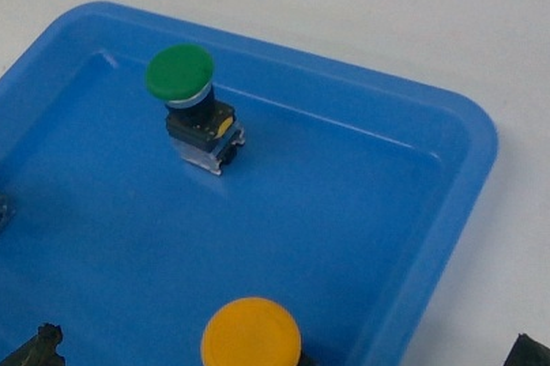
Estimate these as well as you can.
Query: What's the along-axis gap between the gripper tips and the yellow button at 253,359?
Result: 3.1 inches along the approach axis.
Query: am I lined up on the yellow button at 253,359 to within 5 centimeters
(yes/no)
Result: no
